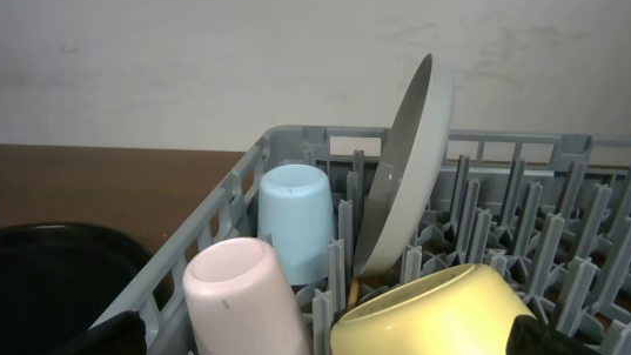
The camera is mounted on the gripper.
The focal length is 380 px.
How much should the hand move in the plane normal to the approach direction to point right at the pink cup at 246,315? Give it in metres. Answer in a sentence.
To center the pink cup at 246,315 on the tool axis, the gripper moves 0.044 metres left and 0.080 metres down.
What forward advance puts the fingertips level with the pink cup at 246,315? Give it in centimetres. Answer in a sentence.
Ignoring sideways offset, the pink cup at 246,315 is ahead of the fingertips along the gripper's axis by 9.3 centimetres.
